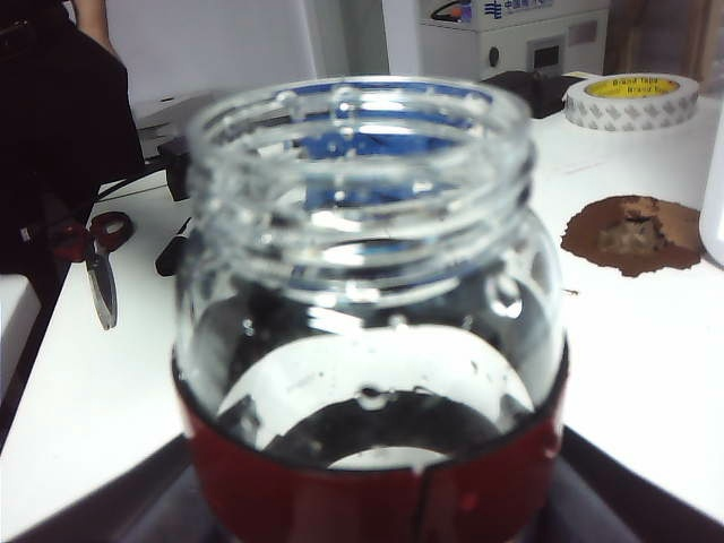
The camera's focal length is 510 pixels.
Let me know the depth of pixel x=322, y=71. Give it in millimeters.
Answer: 3402 mm
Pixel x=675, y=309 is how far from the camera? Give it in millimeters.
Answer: 246 mm
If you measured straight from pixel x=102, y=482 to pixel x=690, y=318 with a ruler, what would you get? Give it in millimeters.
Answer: 267 mm
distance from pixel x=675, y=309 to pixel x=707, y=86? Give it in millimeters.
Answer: 1725 mm
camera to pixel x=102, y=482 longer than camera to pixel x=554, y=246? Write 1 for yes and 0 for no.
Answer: 0
